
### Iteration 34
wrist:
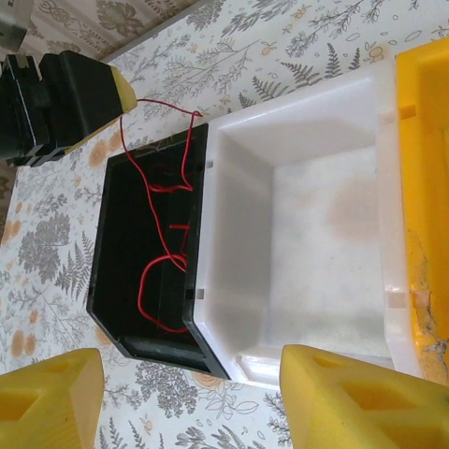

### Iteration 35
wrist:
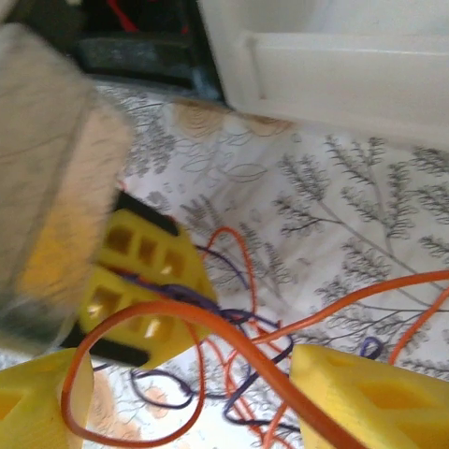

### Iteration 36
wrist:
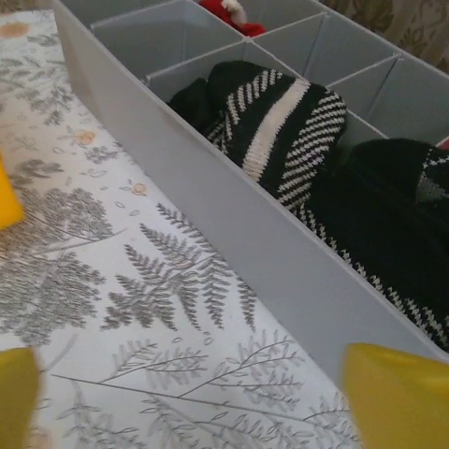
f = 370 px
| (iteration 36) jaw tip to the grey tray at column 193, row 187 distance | 12 centimeters. |
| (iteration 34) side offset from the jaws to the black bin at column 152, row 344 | 3 centimeters to the left. |
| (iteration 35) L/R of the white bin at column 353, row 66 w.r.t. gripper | Right. |
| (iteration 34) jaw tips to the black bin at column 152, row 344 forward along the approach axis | 16 centimeters. |
